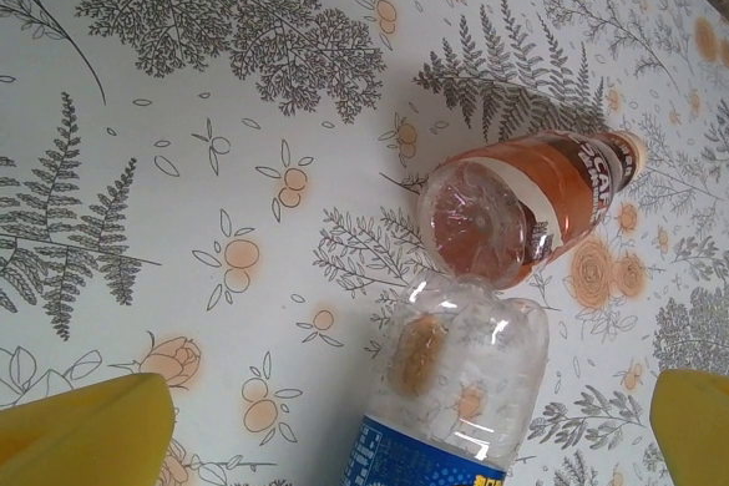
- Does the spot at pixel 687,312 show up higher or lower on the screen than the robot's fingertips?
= higher
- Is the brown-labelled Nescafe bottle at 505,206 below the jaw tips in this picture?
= no
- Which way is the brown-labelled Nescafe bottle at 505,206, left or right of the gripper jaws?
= right
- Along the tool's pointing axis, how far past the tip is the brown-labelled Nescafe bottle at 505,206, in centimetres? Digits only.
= 9.3
